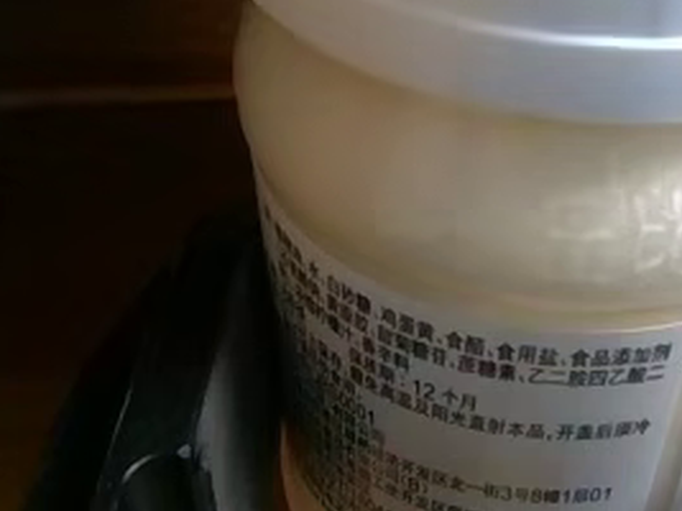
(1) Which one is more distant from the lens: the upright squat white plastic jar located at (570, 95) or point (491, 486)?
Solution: point (491, 486)
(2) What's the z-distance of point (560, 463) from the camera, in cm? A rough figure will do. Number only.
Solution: 8
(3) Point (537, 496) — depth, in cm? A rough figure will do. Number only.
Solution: 8
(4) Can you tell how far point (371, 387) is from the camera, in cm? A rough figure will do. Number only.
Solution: 8
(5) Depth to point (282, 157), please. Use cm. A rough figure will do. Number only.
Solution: 7
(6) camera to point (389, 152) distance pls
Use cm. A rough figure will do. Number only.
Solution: 6
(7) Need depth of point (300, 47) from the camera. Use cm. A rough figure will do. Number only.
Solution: 7
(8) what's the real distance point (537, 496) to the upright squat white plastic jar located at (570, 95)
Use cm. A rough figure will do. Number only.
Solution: 4
